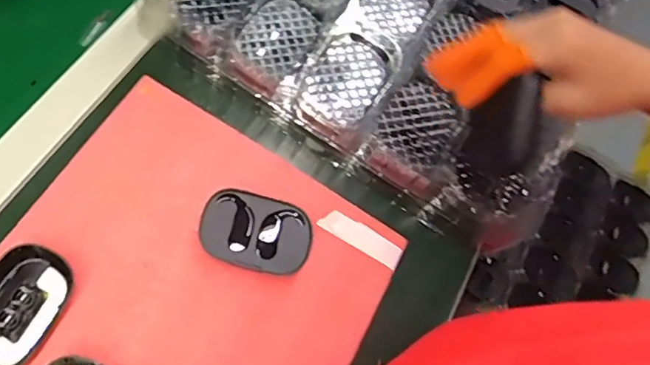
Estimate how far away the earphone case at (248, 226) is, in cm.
41.8
